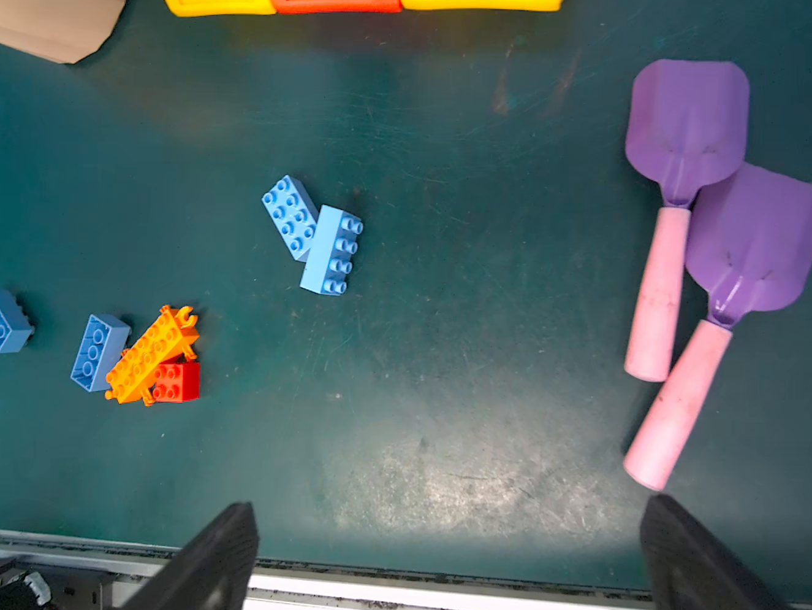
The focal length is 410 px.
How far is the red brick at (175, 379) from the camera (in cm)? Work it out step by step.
Actual span ≈ 3.7 cm
Opposite edges: (175, 358), (175, 402)
Apparent span = 402 - 358 = 44 px
Depth = focal length · actual span / apparent span = 410 · 3.7 / 44 = 34.5 cm
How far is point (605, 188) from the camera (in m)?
0.29
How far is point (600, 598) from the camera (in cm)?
28.0
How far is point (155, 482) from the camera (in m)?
0.40
